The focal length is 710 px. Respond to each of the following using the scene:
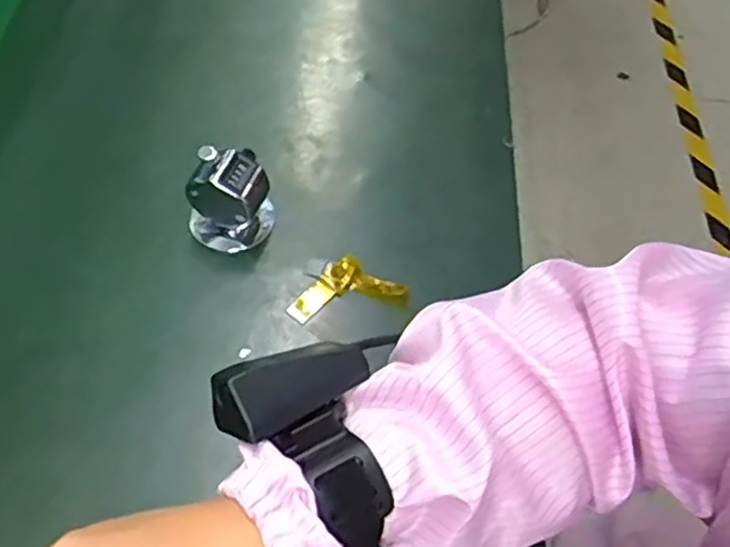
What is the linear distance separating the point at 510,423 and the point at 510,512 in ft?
0.13

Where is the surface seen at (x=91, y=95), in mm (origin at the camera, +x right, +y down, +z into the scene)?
(-206, -135, 533)

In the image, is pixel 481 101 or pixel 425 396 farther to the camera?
pixel 481 101

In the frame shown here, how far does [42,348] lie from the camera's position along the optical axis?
405 mm

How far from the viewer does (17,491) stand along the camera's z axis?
14.19 inches

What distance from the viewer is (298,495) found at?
28.7cm

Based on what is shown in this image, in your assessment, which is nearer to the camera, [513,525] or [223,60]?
[513,525]

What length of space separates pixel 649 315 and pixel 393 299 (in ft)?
0.50

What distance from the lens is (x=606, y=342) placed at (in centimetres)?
32.5

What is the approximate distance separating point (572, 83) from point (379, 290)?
1.43m

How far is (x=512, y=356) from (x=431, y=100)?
277 mm

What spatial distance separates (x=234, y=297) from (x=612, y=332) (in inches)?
8.63

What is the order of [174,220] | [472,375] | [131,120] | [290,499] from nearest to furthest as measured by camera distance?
[290,499], [472,375], [174,220], [131,120]

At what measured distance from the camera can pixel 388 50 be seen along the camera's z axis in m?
0.56

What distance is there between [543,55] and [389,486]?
156.6 cm

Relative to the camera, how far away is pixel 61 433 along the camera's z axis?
38.0cm

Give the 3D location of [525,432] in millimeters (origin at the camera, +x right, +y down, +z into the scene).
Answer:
(74, 73, 324)

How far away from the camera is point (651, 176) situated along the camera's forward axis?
160.1cm

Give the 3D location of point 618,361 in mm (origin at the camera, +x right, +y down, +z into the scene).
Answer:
(115, 40, 321)

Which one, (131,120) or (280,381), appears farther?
(131,120)

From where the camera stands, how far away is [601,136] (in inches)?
65.09

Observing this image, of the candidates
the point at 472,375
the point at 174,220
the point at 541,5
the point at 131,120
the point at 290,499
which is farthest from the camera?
the point at 541,5

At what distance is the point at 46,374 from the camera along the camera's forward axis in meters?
0.40
